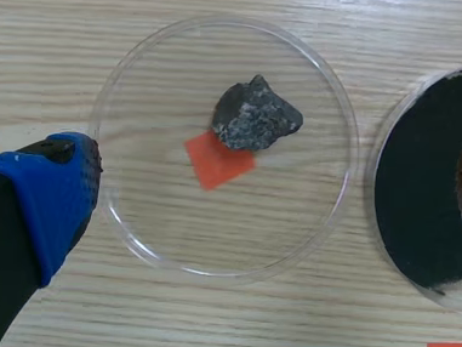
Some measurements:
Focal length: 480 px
Is the dark grey mineral too broad to fit between fingers with a 40 mm opening? Answer yes or no.
no
On the screen, which way vertically is the petri dish seen at [241, 231] from the dark grey mineral? Up or down?
down
